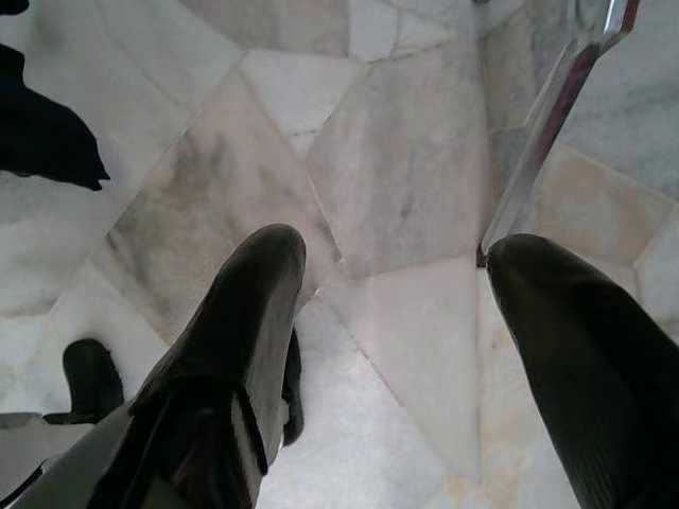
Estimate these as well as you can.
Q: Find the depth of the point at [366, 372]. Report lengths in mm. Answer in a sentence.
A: The camera's distance to the point at [366, 372] comes out to 626 millimetres.
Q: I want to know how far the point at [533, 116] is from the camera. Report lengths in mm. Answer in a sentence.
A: The camera's distance to the point at [533, 116] comes out to 610 millimetres.
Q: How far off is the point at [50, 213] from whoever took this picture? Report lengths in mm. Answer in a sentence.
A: The point at [50, 213] is at a depth of 647 millimetres.
